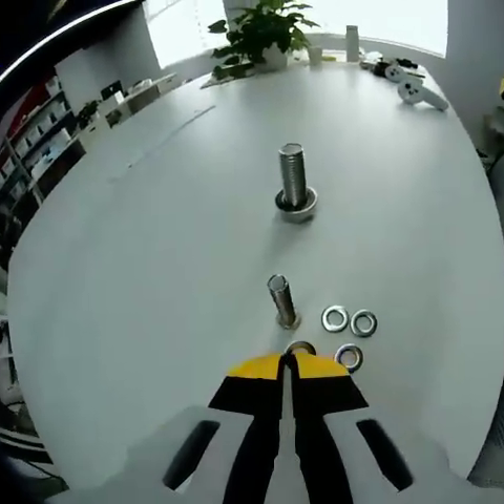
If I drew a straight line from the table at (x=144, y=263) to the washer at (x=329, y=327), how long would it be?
Just about 0.185 metres.

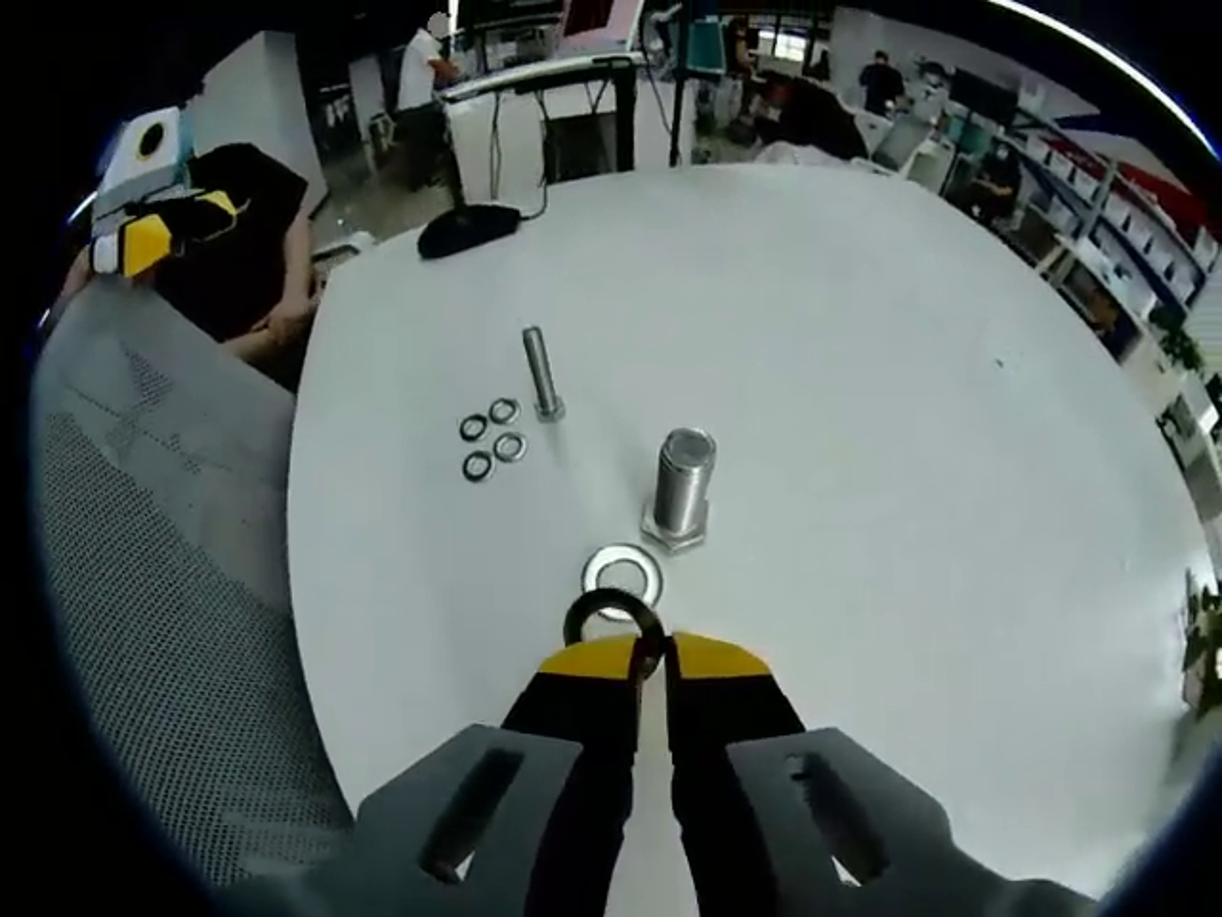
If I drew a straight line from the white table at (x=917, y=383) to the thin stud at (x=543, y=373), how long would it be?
Just about 0.268 metres.

